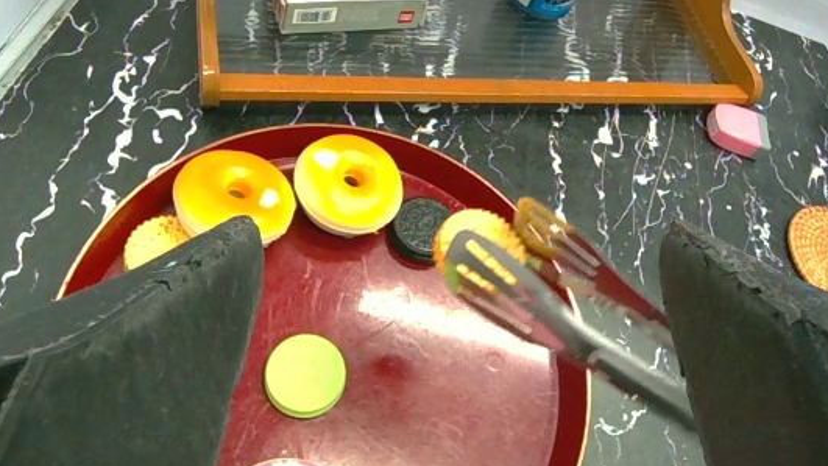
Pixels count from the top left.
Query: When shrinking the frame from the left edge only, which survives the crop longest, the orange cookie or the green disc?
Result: The orange cookie.
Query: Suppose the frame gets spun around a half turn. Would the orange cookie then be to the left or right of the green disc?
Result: Left.
